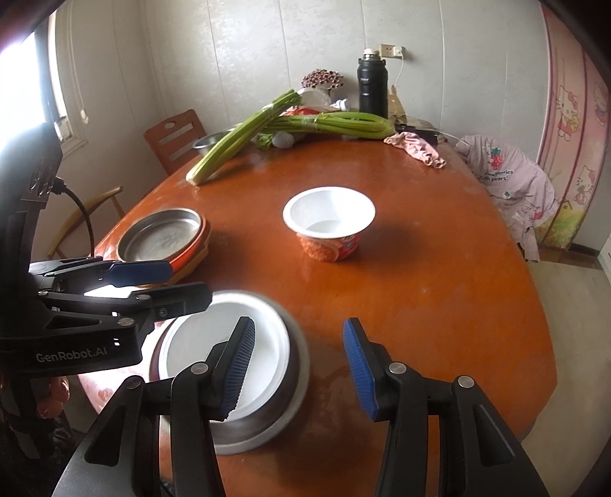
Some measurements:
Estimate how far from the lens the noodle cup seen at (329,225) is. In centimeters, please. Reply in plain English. Relative to the camera, the noodle cup seen at (329,225) sits at a depth of 32.7 cm.
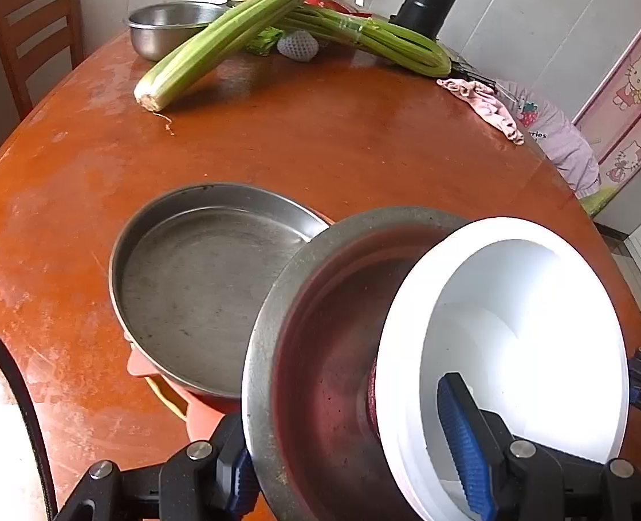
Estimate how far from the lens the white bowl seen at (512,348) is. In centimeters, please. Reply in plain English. Relative to the camera, the white bowl seen at (512,348) sits at a depth of 13.4 cm.
